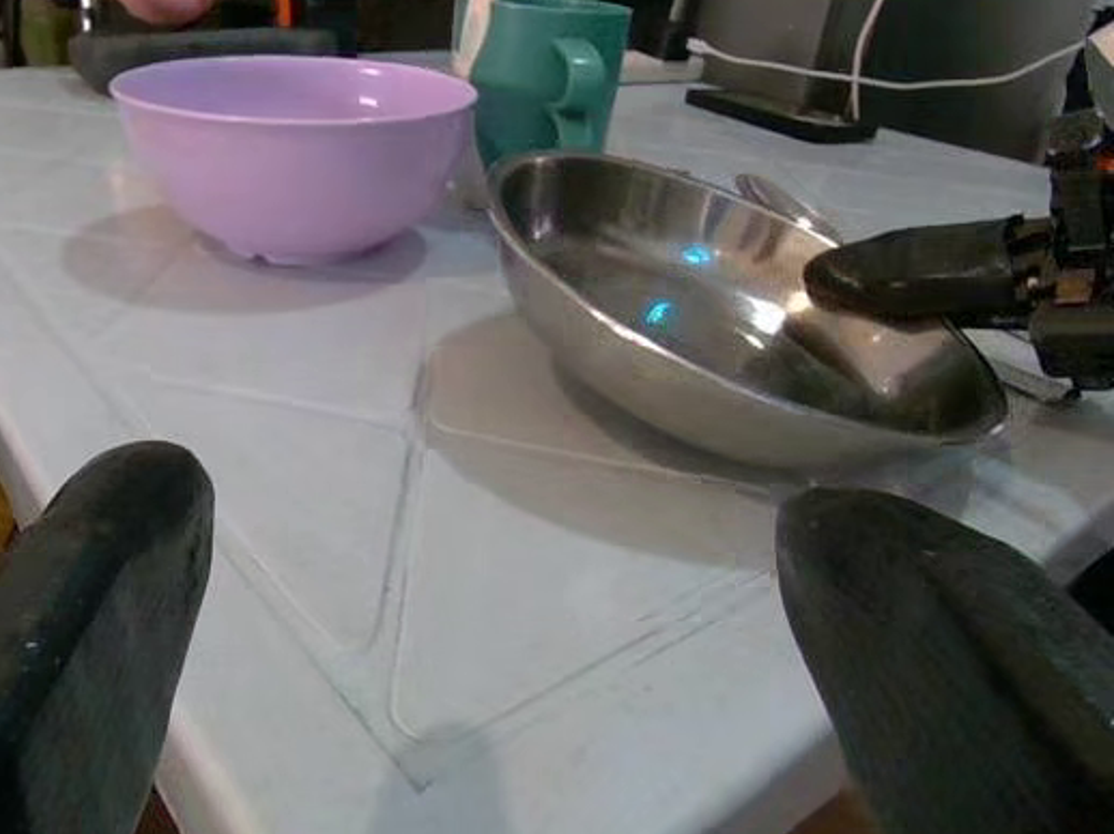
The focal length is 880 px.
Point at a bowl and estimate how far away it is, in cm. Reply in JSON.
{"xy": [293, 157], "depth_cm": 30.0}
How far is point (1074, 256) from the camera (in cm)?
24.5
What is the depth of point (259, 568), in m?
0.200
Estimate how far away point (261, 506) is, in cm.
22.0
